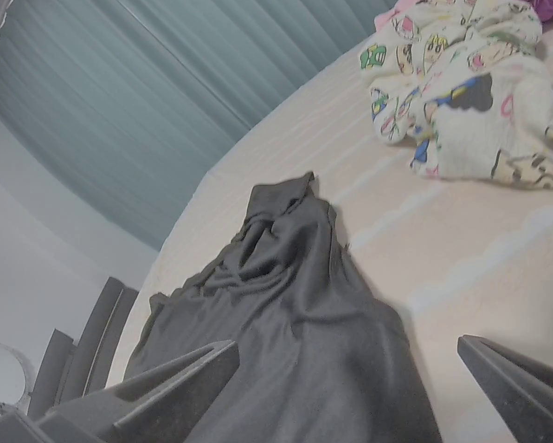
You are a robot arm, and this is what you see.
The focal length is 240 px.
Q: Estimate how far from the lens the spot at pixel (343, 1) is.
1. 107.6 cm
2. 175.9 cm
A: 1
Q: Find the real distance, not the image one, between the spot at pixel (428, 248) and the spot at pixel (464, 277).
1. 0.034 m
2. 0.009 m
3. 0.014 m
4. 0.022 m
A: 1
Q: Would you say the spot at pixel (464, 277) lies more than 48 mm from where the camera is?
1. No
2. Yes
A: 2
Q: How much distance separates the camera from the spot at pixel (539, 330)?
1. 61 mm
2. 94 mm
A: 1
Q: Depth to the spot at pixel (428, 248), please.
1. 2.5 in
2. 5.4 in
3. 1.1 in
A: 2
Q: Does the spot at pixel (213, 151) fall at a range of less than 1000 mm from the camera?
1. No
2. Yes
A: 1
